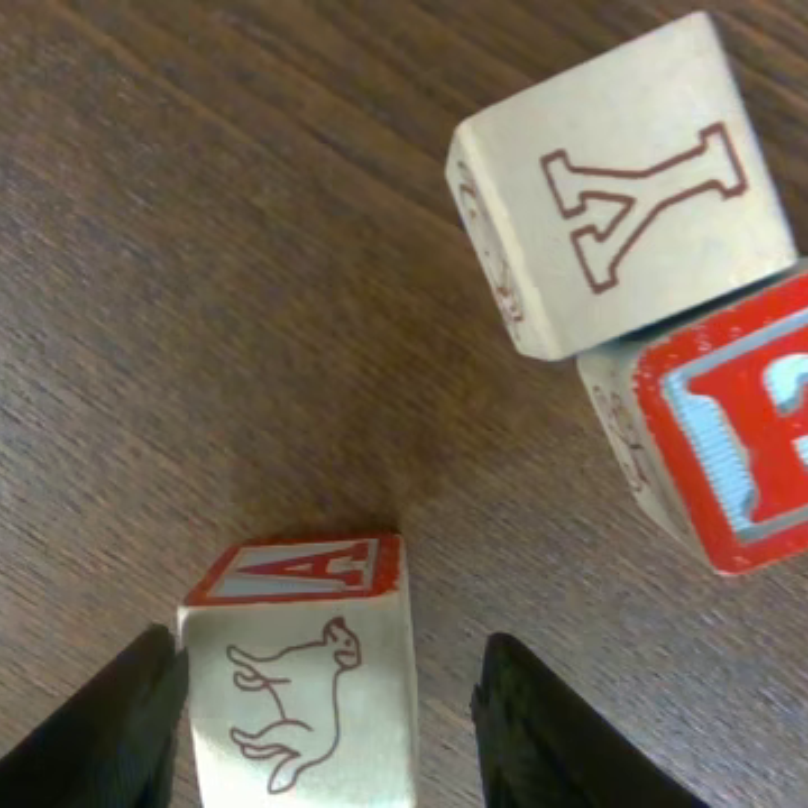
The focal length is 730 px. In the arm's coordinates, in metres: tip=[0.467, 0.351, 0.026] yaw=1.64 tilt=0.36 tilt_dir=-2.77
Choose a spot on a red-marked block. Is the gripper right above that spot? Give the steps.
Red-marked block: pixel (773, 411)
Spot straight below the gripper: (324, 669)
Offset right in the picture: about 0.052 m
Offset up in the picture: about 0.035 m
Picture right, in the arm's axes = (cos(yaw), sin(yaw)) = (cos(1.64), sin(1.64)) = (-0.069, 0.998)
Picture up, in the arm's axes = (-sin(yaw), cos(yaw)) = (-0.998, -0.069)
Move = offset right * picture right + offset up * picture up = 0.052 * (-0.069, 0.998) + 0.035 * (-0.998, -0.069) = (-0.039, 0.049) m
Target = tip + move = (0.467, 0.351) + (-0.039, 0.049) = (0.428, 0.400) m
Length of the move = sqrt((-0.039)^2 + 0.049^2) = 0.063 m
Lined up (within 0.02 m)? 0.063 >= 0.02, so no
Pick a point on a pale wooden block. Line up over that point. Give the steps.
Pale wooden block: pixel (609, 180)
Spot straight below the gripper: (324, 669)
Offset right in the picture: about 0.032 m
Offset up in the picture: about 0.061 m
Picture right, in the arm's axes = (cos(yaw), sin(yaw)) = (cos(1.64), sin(1.64)) = (-0.069, 0.998)
Picture up, in the arm's axes = (-sin(yaw), cos(yaw)) = (-0.998, -0.069)
Move = offset right * picture right + offset up * picture up = 0.032 * (-0.069, 0.998) + 0.061 * (-0.998, -0.069) = (-0.063, 0.028) m
Target = tip + move = (0.467, 0.351) + (-0.063, 0.028) = (0.404, 0.379) m
Length of the move = sqrt((-0.063)^2 + 0.028^2) = 0.069 m
Lined up before moving (within 0.02 m)? 0.069 >= 0.02, so no
